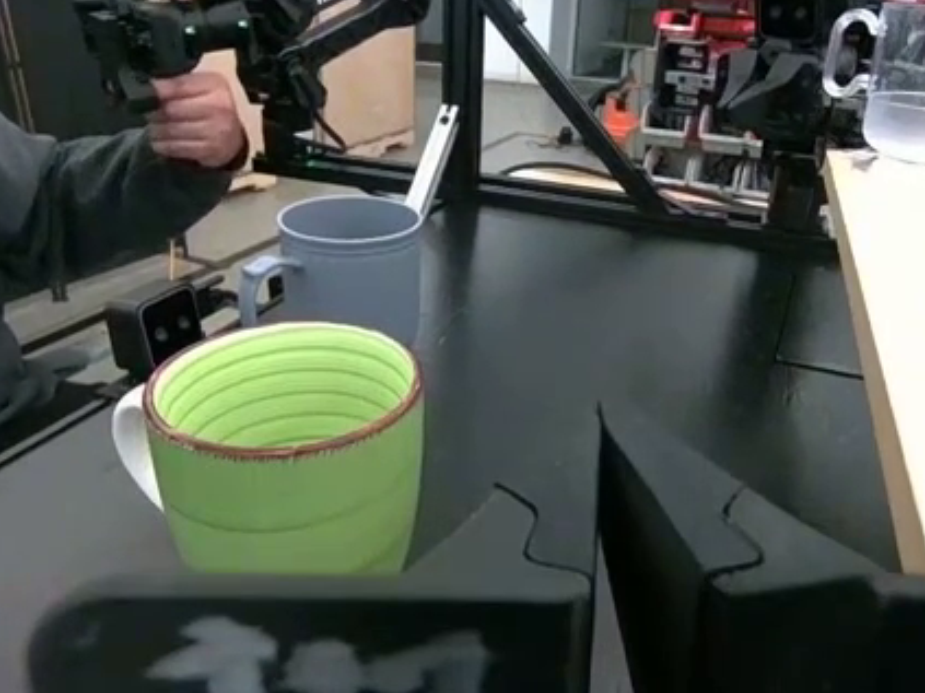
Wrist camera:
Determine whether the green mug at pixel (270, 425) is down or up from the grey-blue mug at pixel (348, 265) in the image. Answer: down
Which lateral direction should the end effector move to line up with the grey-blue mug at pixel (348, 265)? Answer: left
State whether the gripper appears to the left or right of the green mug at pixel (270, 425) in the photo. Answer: right
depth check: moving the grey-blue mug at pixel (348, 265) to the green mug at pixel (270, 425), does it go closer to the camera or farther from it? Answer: closer
